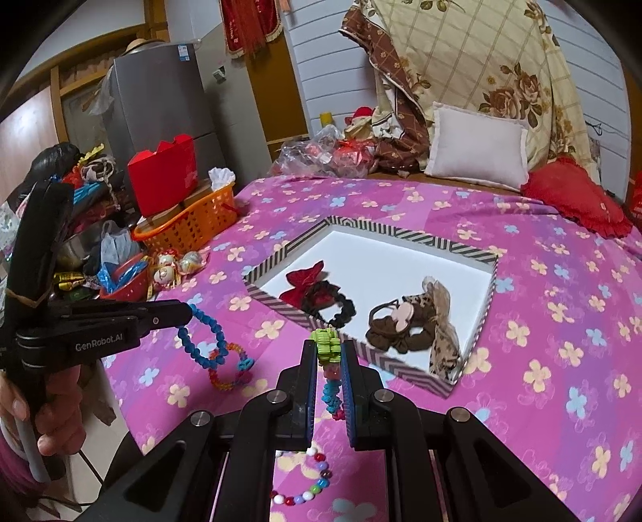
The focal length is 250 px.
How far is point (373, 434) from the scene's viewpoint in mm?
61

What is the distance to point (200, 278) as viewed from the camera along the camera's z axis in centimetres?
47.5

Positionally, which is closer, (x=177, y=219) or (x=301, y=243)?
(x=301, y=243)

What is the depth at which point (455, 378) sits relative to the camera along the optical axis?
18.7 cm

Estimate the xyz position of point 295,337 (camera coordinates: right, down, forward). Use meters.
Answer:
(-0.036, 0.067, 0.312)

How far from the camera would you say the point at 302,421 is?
6.6 cm

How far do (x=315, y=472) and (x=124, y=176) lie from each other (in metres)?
1.49

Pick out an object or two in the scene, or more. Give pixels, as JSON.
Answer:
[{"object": "blue bracelet", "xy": [200, 341]}]

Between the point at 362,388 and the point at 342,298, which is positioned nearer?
the point at 362,388

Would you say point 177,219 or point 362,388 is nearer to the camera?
point 362,388

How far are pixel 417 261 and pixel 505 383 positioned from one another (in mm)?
232

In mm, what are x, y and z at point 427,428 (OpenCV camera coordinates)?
(31, 43, 60)

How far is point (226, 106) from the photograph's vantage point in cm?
131.7

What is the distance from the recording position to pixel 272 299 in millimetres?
327

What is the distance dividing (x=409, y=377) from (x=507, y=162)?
86.5cm

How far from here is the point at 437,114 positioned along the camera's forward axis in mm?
768

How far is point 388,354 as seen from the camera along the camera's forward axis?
0.728ft

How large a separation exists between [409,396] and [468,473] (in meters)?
0.20
